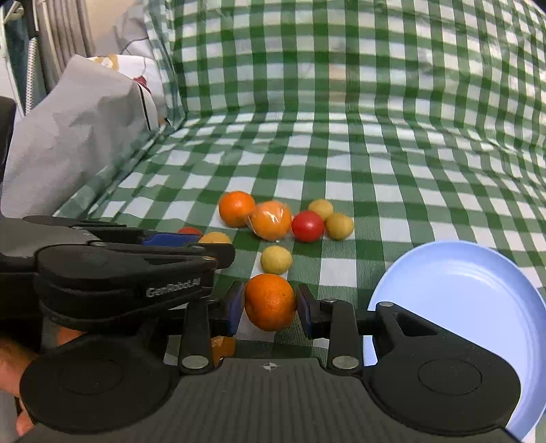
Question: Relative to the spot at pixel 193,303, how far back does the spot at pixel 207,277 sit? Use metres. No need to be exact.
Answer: Around 0.03 m.

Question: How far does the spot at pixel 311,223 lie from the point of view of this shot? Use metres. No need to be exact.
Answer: Around 0.24 m.

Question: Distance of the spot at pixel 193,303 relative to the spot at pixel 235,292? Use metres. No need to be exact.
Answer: Around 0.03 m.

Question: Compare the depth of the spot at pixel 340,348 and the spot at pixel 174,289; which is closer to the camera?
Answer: The spot at pixel 340,348.

